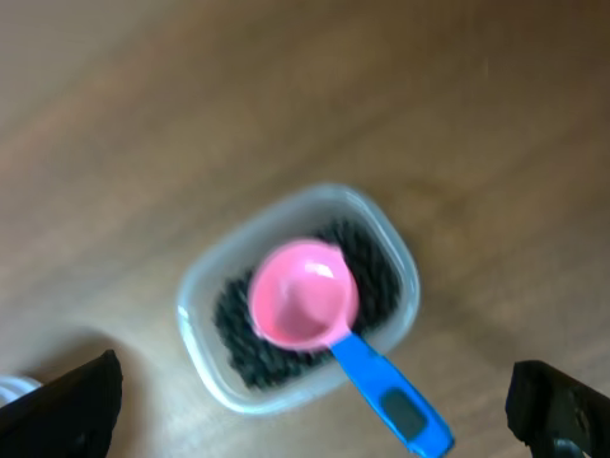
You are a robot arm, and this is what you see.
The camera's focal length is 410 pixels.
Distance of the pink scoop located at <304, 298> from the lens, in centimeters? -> 29.2 centimeters
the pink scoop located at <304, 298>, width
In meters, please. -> 0.075 meters
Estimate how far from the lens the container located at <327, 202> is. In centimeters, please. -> 28.6 centimeters
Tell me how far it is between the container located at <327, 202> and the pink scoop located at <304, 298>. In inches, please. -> 2.7 inches
